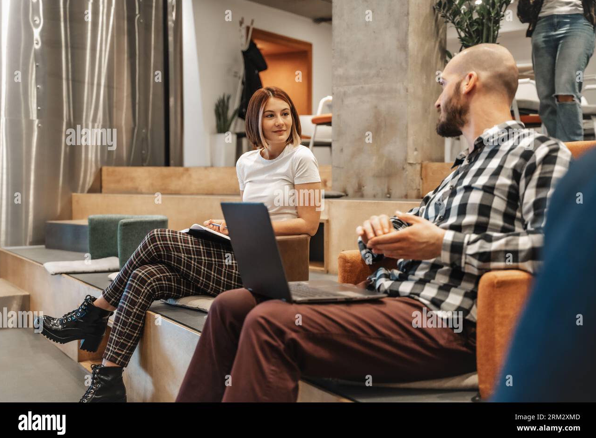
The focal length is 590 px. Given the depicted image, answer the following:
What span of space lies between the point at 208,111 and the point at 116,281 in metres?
5.20

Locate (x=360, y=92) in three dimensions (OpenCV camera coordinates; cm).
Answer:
(44, -90, 421)

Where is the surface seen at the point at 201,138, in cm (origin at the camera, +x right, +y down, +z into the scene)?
(-121, -101, 738)

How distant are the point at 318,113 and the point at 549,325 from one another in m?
5.96

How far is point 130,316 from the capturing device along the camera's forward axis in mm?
2395

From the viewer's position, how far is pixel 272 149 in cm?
259

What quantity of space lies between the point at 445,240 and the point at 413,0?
116 inches

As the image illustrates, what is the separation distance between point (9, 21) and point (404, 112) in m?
3.66

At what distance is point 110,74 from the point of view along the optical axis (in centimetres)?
591

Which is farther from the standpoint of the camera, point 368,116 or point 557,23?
point 368,116

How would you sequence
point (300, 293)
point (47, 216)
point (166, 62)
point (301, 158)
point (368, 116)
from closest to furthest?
1. point (300, 293)
2. point (301, 158)
3. point (368, 116)
4. point (47, 216)
5. point (166, 62)

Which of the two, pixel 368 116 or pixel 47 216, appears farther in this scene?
pixel 47 216

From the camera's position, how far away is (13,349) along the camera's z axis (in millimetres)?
3640

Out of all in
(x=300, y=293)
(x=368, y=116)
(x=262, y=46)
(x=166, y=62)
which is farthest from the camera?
(x=262, y=46)

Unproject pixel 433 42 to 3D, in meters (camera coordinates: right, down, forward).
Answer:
(0.95, -1.24, 4.16)

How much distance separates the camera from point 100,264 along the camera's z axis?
386 cm

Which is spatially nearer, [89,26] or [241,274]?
[241,274]

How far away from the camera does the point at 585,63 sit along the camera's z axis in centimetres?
320

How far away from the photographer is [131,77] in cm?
614

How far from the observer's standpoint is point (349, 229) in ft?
12.2

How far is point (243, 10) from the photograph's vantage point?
8004mm

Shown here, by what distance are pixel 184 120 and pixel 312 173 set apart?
5.03m

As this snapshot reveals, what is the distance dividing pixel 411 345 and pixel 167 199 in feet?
12.4
